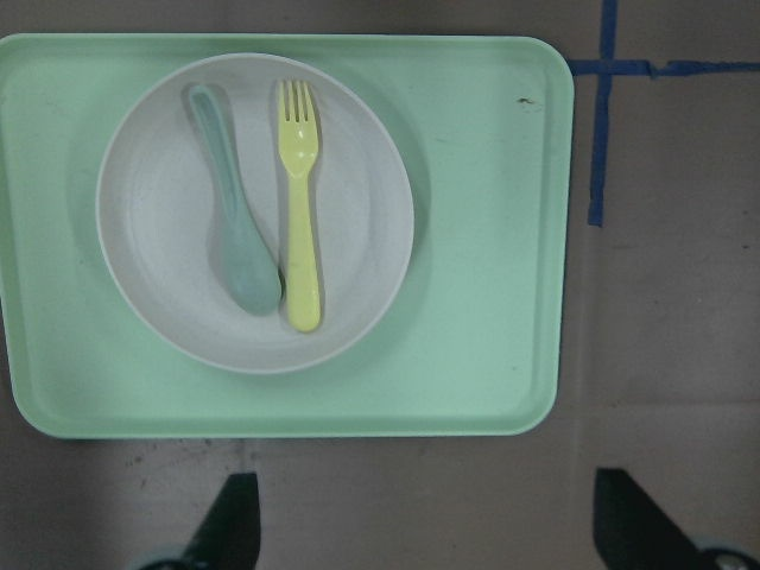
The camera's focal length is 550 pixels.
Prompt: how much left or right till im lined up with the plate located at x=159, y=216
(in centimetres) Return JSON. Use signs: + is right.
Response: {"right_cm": -15.9}

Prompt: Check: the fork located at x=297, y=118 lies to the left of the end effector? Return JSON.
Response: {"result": true}

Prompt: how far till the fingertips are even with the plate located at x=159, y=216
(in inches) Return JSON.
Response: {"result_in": 8.2}

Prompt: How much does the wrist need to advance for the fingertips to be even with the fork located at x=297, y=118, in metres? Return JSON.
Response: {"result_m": 0.208}

